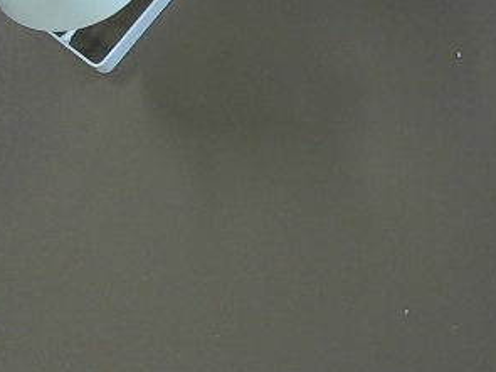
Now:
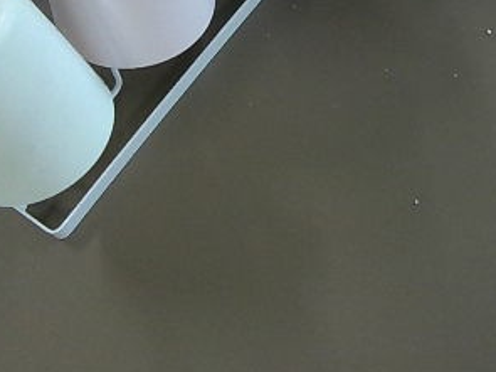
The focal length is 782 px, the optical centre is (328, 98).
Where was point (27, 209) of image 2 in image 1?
[70, 42]
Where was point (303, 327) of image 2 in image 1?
[337, 170]
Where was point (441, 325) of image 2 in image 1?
[473, 177]
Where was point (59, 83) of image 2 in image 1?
out of view
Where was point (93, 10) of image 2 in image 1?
out of view
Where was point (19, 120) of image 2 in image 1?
out of view
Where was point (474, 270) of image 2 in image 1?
out of view
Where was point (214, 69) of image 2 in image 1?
out of view
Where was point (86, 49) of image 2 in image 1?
out of view
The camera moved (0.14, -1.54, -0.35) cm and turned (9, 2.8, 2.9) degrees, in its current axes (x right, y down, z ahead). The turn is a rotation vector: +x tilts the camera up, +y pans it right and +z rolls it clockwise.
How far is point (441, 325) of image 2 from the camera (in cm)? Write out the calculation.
In image 1: (473, 177)
Lens distortion: small
Without the rotation = (473, 177) rotated by (-9, -2.8, -2.9) degrees = (444, 296)
Disparity in y = 296 − 325 = -29 px
Pixels from centre = 296 − 98 = 198 px
Depth = (focal length × move down − pixels from centre × move ahead) ÷ disparity = (782 × (-1.54) − 198 × (-0.35)) ÷ (-29) = (-1204.28 − (-69.3)) ÷ (-29) = -1134.98 ÷ (-29) = 39.1 cm
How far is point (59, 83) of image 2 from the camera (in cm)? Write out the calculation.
In image 1: out of view, so can't triangulate
Estimated depth ≈ 30.4 cm
